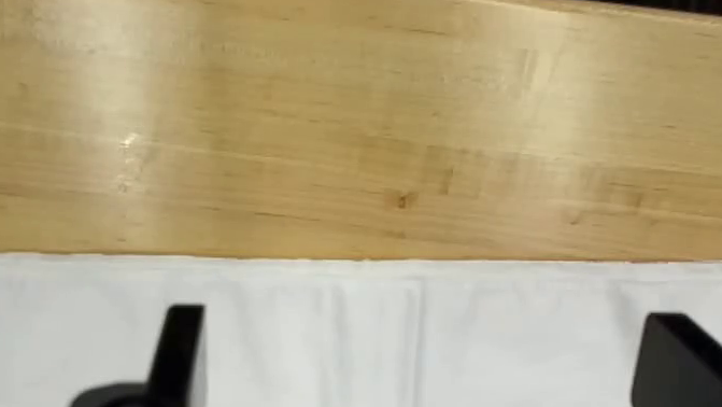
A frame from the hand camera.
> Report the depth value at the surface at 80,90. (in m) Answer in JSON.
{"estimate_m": 0.391}
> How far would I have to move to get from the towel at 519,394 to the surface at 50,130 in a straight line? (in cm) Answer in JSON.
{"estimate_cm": 29.1}
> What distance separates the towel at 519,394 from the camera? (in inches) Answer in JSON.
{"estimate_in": 17.5}
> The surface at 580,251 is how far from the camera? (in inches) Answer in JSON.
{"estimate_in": 16.9}
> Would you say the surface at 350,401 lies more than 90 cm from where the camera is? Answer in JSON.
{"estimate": false}
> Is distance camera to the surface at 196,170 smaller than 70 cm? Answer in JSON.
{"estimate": true}
